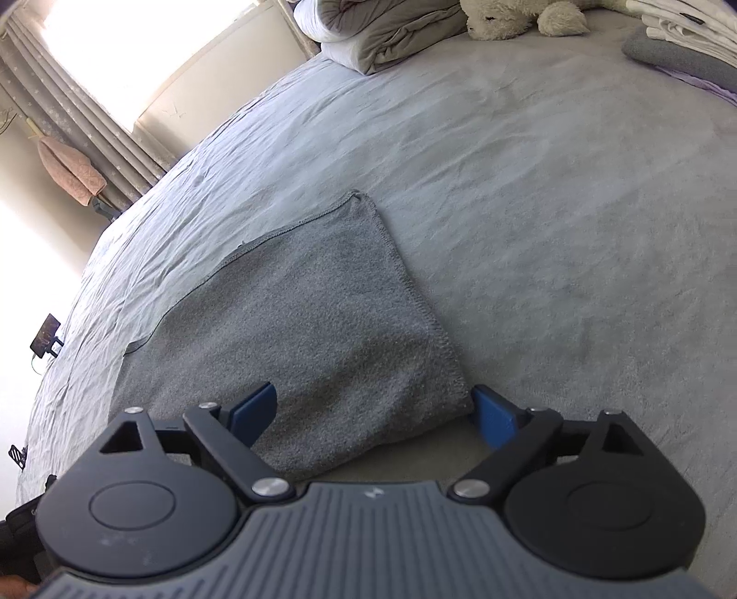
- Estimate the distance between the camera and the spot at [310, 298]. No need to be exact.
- 23 centimeters
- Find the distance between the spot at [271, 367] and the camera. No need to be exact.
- 21 centimeters
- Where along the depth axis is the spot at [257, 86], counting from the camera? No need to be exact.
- 197 centimeters
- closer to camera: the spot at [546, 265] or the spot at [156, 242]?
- The spot at [546, 265]
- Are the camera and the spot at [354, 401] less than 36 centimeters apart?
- Yes
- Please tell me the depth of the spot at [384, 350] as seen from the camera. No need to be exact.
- 17 centimeters
